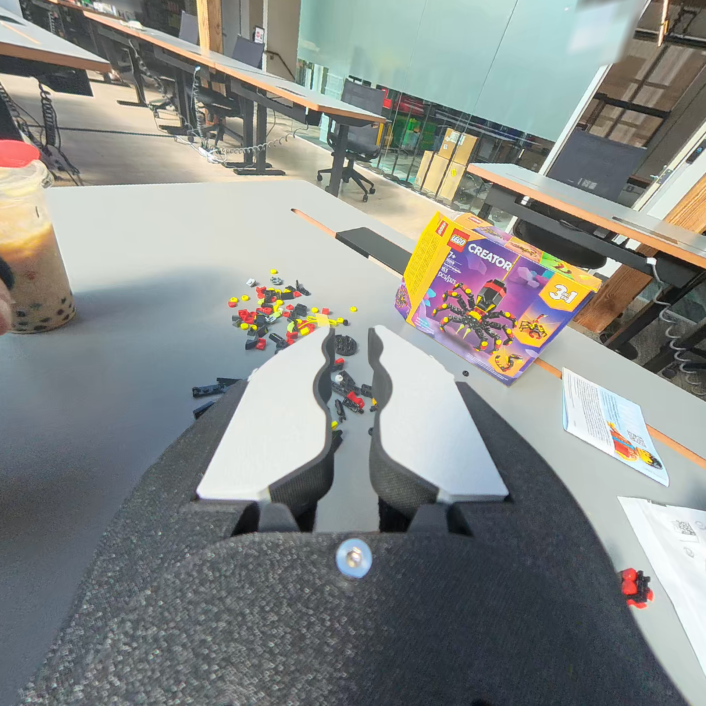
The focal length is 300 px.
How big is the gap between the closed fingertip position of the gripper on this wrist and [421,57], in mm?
4633

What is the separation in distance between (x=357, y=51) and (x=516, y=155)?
2.44m

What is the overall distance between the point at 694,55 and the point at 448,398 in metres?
4.45

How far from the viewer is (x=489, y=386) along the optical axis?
359 mm

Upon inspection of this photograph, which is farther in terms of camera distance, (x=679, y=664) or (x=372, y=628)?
(x=679, y=664)

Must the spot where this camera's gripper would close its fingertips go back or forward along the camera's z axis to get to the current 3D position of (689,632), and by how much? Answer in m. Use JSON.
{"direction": "forward", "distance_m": 0.069}

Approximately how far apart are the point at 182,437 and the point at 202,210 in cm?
56.0

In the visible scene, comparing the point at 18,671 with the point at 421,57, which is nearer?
the point at 18,671

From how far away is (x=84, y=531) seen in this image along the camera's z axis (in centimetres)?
17.7

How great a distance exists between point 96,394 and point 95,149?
349.0 centimetres

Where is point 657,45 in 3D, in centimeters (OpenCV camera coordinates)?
(261.1, -263.6, 253.8)

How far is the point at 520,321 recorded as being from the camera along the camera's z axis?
0.32 m

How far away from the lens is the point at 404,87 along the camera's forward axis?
3.55 m

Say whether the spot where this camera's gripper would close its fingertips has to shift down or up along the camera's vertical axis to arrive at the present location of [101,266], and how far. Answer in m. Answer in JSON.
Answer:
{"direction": "up", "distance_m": 0.091}

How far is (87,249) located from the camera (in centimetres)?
36.4

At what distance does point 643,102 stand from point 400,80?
2440 mm

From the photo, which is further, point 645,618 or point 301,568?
point 645,618

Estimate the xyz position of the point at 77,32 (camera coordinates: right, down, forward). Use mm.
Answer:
(-3349, -3900, 3605)

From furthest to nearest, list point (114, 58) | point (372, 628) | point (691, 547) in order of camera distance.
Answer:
point (114, 58) → point (691, 547) → point (372, 628)

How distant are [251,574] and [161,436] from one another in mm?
223

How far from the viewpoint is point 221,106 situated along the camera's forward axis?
2.98 meters

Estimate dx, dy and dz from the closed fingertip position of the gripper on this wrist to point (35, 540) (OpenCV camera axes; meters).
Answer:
(-0.181, 0.117, 0.026)

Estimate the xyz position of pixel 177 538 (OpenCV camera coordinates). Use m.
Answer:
(-0.033, 0.034, 0.055)

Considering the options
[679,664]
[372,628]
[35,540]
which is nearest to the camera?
[372,628]

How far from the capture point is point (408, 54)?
11.077ft

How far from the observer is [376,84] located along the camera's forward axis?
147.69 inches

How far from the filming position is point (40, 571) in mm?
161
